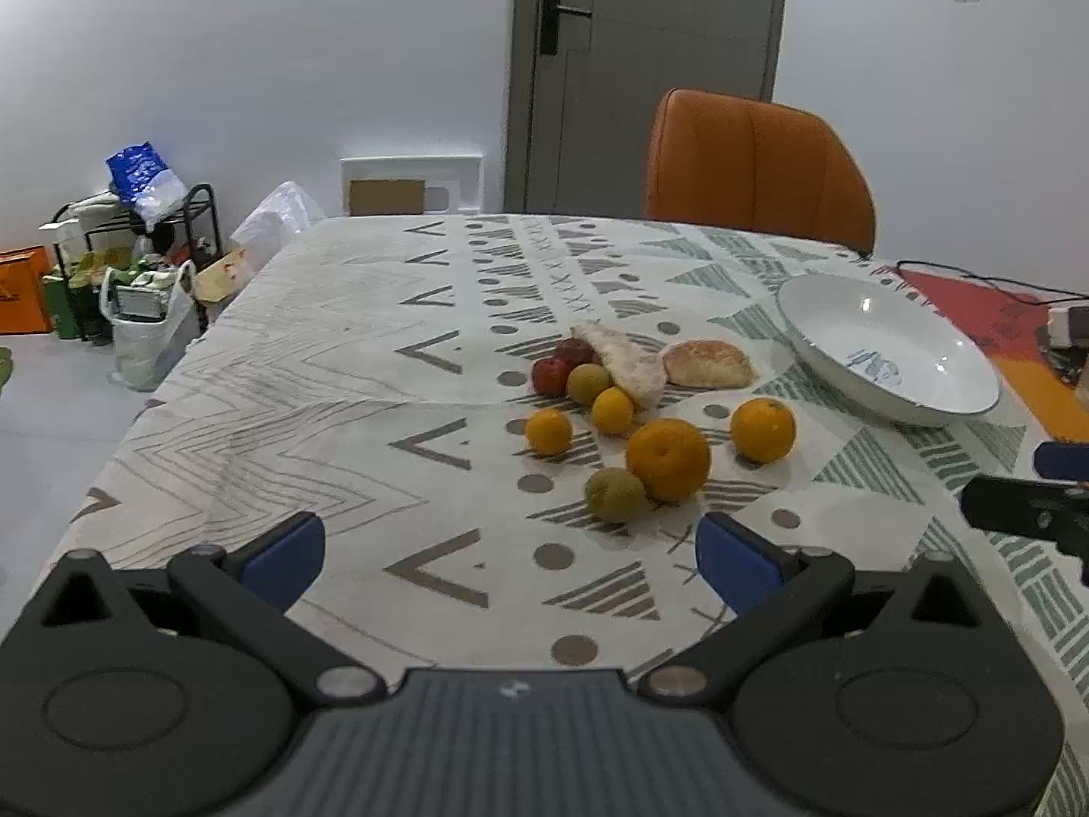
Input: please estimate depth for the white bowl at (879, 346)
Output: 16.5 inches
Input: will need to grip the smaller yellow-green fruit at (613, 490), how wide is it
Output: 1.1 inches
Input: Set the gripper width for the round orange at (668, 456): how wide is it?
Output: 1.5 inches
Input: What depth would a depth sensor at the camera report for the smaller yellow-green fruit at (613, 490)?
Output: 10.1 inches
